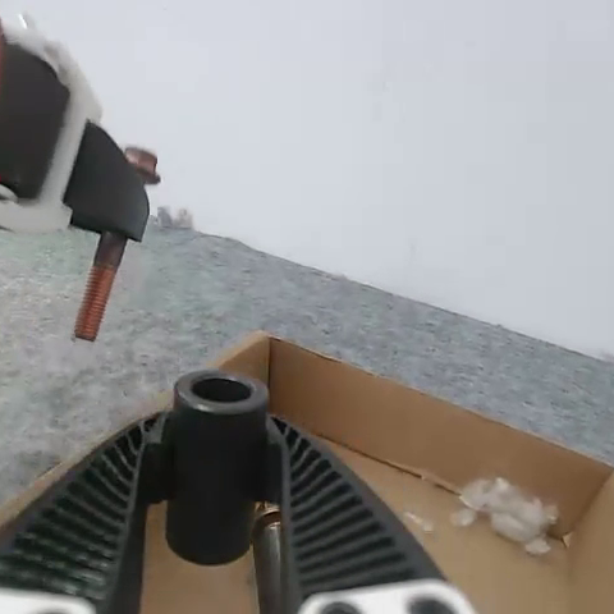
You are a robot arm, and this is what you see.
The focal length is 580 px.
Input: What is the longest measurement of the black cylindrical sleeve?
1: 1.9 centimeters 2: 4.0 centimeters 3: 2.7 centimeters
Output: 2: 4.0 centimeters
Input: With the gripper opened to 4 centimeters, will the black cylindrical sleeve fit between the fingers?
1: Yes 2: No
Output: 1: Yes
